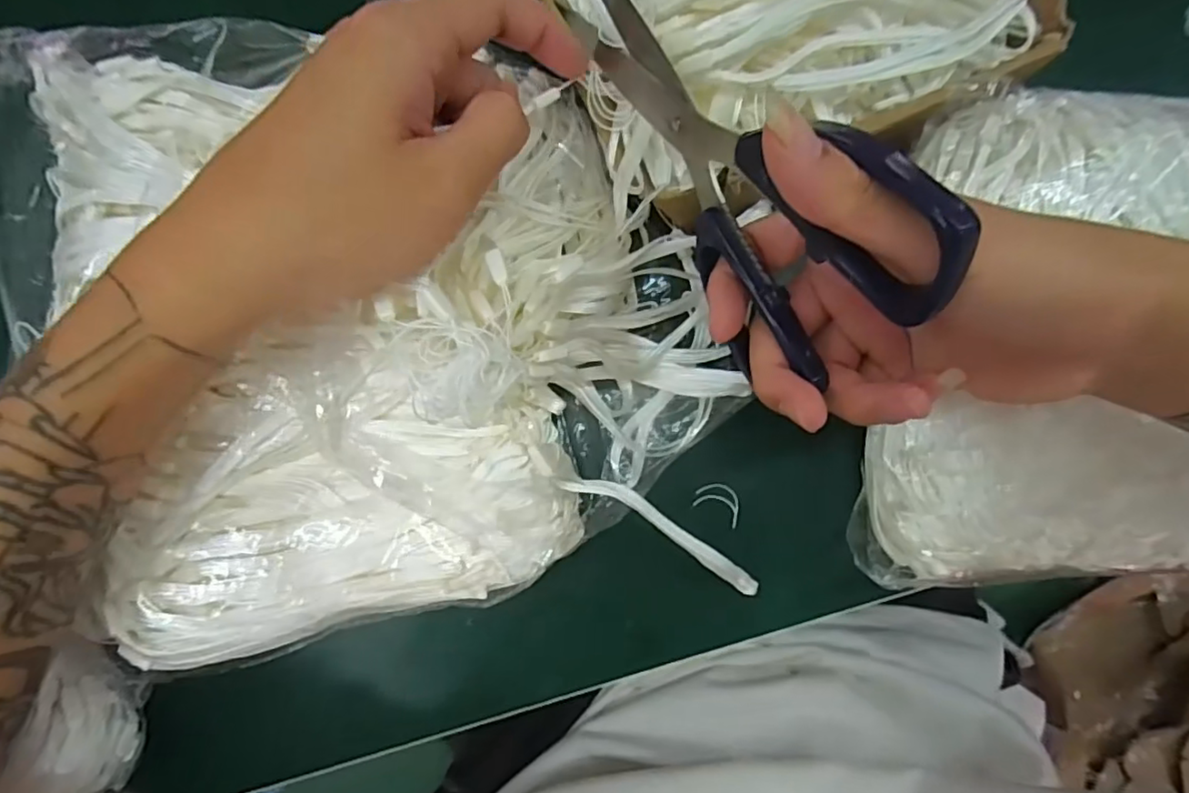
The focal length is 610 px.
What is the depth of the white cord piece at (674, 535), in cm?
25.4
